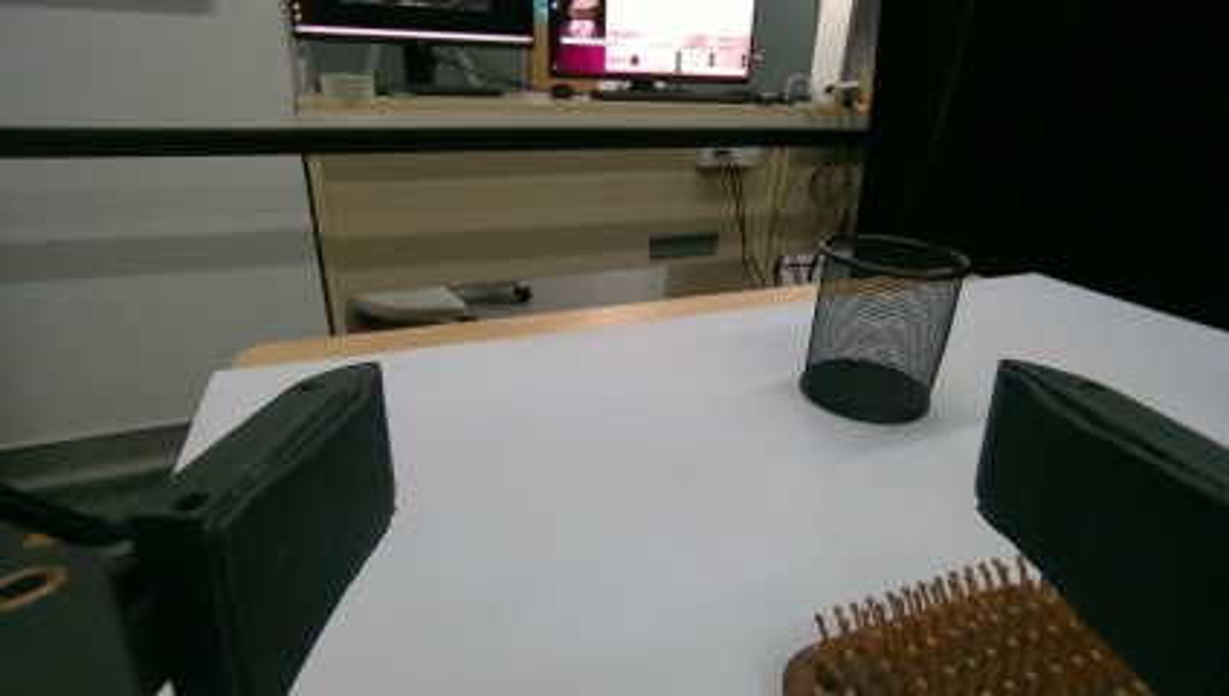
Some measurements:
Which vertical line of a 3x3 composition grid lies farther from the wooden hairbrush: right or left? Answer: left
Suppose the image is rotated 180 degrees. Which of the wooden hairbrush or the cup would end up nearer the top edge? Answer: the wooden hairbrush
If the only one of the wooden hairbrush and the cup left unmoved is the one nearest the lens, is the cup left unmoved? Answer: no
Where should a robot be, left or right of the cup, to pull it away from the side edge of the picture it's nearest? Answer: left
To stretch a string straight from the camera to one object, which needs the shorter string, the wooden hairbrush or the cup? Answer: the wooden hairbrush
